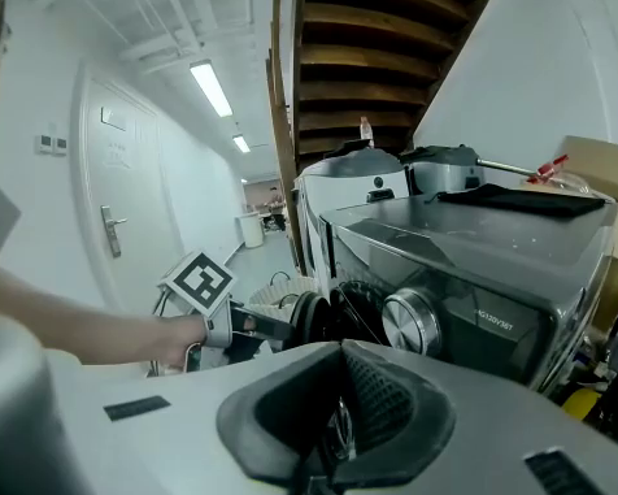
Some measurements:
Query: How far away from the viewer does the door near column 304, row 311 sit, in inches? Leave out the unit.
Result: 12.5
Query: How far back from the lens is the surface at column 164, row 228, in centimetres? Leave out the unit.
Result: 174.7
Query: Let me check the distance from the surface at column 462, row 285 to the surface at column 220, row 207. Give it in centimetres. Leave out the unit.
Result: 394.2
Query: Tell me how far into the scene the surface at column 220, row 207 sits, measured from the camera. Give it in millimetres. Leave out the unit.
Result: 3547
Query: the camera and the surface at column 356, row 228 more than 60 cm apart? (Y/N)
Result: N.
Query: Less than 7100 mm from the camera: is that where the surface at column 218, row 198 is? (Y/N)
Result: Y.
